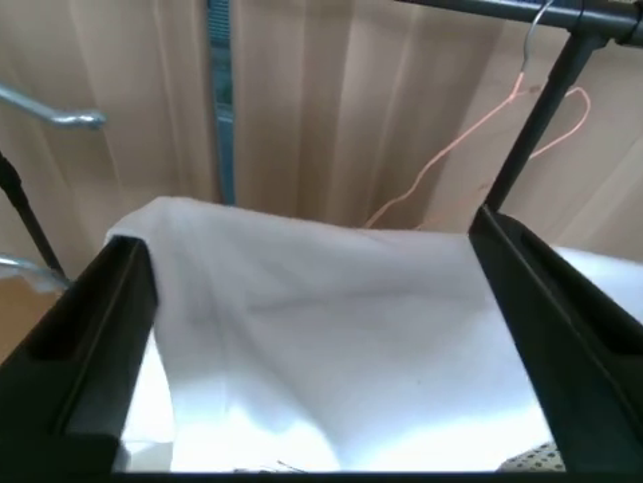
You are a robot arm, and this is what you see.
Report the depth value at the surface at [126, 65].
0.647m

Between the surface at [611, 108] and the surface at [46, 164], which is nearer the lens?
The surface at [611, 108]

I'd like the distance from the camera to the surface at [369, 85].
0.655m

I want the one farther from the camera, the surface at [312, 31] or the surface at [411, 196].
The surface at [411, 196]

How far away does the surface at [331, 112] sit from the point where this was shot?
0.699m

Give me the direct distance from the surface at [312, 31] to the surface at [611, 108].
0.432m

